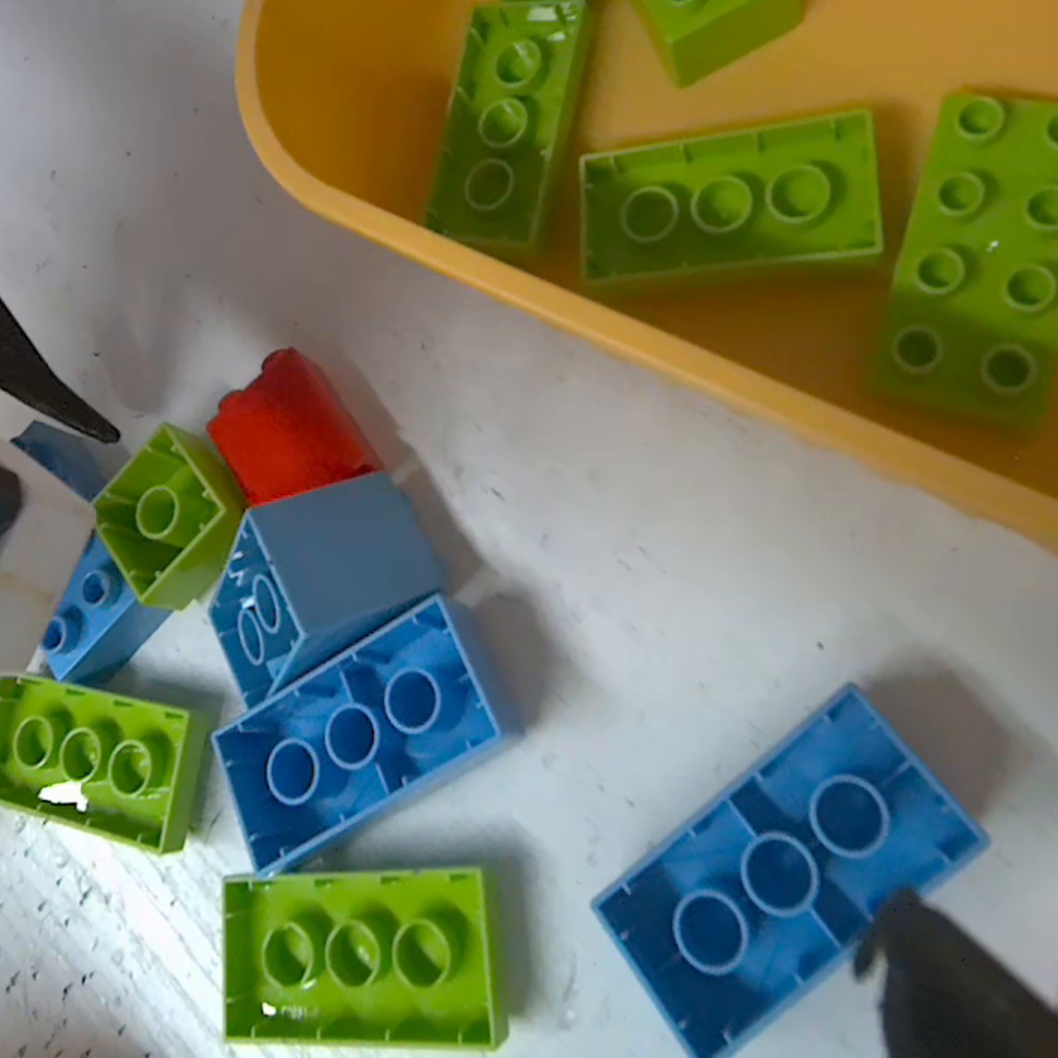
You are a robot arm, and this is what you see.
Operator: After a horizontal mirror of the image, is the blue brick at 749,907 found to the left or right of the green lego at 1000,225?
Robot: right
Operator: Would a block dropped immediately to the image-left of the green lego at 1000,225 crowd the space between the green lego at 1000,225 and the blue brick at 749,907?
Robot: yes
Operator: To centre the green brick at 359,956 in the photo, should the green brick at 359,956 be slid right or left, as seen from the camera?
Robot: right
